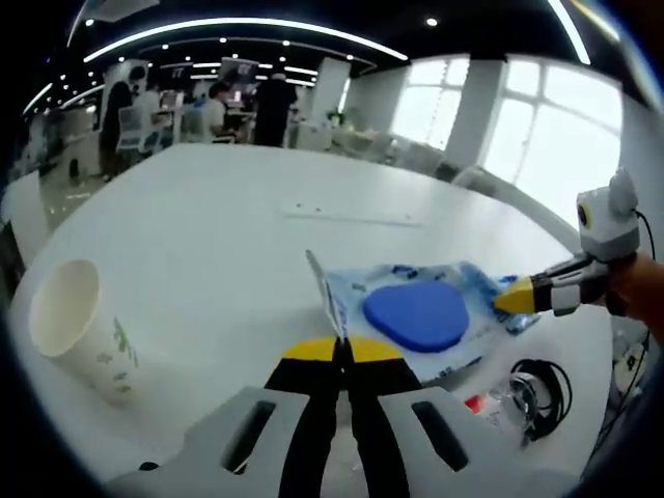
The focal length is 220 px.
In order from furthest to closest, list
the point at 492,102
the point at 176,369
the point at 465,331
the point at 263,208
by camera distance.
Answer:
the point at 492,102
the point at 263,208
the point at 465,331
the point at 176,369

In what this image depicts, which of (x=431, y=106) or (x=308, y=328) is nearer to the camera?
(x=308, y=328)

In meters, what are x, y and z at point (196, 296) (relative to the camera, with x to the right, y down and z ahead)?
(-0.130, 0.048, 0.164)

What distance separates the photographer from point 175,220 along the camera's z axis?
0.246 meters

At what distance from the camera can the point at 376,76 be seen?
4337 millimetres

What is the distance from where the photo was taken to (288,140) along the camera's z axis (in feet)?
8.872

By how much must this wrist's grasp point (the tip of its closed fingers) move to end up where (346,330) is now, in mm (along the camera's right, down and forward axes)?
(6, 3, 2)

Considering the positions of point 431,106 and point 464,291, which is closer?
point 464,291

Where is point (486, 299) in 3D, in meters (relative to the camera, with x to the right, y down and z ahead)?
(0.154, 0.060, 0.192)

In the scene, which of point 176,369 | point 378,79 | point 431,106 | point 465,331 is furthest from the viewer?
point 378,79

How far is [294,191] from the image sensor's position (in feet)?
1.392

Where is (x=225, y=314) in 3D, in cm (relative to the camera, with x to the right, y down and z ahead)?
(-9.6, 6.1, 15.9)

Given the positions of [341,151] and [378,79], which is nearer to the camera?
[341,151]

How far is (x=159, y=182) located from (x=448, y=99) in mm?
3728

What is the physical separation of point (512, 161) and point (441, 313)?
106.44 inches

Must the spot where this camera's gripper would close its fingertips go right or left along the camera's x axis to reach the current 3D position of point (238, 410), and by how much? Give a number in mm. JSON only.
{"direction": "left", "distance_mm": 30}

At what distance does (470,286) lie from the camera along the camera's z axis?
0.207 metres

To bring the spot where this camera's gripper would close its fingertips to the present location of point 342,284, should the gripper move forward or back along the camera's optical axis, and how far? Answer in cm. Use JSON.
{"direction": "forward", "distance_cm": 4.0}

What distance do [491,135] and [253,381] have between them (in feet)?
10.202

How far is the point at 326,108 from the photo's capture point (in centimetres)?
477.2

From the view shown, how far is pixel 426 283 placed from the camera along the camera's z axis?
7.52 inches

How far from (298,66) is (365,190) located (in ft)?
20.427

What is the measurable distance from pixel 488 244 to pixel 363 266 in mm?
385

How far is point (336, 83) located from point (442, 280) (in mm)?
5896

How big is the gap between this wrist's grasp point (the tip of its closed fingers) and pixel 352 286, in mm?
47

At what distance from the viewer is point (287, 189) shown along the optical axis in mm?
425

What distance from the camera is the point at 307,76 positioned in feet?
15.429
